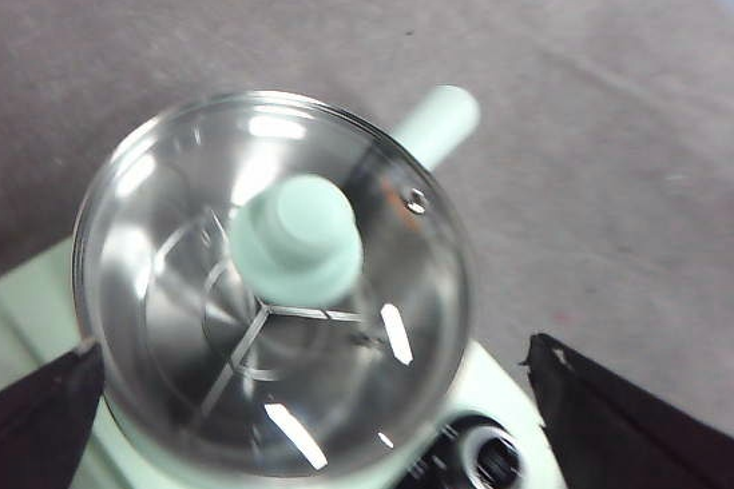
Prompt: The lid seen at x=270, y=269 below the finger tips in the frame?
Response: No.

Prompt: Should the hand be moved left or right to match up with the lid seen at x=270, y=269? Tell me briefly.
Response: Left, no doubt.

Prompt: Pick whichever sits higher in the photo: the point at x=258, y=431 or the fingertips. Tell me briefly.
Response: In the photo, the fingertips appear higher than the point at x=258, y=431.

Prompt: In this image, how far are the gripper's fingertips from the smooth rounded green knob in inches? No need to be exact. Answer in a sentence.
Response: The gap is 3 inches.

